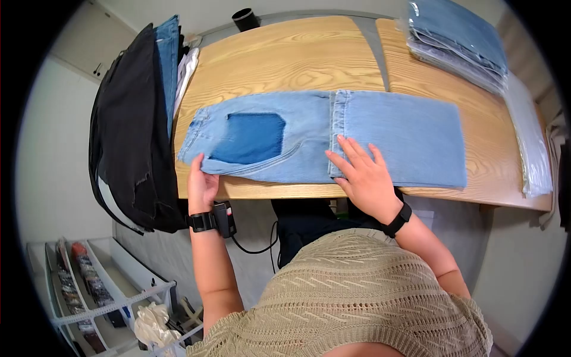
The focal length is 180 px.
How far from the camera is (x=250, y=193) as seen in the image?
1.292ft

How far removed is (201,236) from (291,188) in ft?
0.673

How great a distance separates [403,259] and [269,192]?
0.936 feet

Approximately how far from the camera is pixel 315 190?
365mm

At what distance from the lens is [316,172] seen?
0.349 meters

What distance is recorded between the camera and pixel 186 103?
0.463m

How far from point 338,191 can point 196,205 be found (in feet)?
0.934

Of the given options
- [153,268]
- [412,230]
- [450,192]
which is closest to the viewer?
[412,230]

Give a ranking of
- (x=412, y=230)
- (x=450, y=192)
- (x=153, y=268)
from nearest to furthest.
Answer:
(x=412, y=230) → (x=450, y=192) → (x=153, y=268)

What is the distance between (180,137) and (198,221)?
29.9 centimetres

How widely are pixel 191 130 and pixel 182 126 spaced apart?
0.123 metres

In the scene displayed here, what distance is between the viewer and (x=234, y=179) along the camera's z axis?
0.402 meters

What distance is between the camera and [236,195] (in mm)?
398

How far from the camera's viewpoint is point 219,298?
11.30 inches

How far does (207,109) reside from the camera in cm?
40.2

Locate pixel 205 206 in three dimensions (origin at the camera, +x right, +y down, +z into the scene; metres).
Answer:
(-0.176, 0.040, 0.328)

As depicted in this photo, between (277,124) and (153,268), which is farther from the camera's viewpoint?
(153,268)

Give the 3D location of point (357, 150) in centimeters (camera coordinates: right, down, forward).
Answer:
(11.4, -6.4, 31.7)

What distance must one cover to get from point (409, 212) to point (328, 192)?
0.163m

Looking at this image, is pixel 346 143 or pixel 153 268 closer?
pixel 346 143

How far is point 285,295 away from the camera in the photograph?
20.1 cm

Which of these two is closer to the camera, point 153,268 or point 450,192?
point 450,192

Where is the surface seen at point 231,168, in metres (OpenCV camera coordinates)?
(-0.124, -0.033, 0.337)
